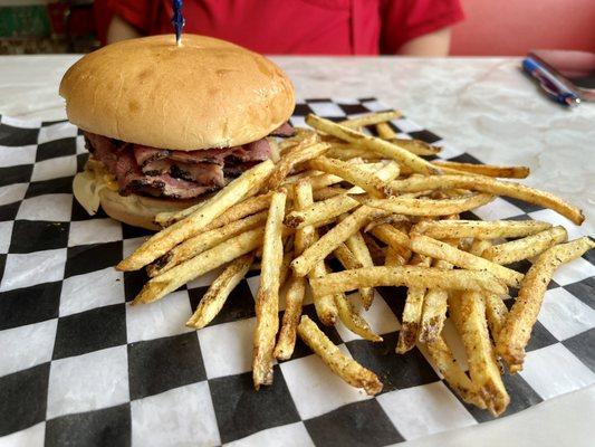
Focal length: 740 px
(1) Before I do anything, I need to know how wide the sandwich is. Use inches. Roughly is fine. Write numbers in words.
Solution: four inches
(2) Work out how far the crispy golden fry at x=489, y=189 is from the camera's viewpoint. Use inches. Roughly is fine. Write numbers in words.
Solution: fifteen inches
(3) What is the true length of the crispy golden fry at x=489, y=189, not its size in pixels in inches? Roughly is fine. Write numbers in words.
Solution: four inches
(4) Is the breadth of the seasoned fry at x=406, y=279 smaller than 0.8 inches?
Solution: yes
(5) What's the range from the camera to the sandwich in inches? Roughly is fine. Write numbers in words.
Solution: fifteen inches
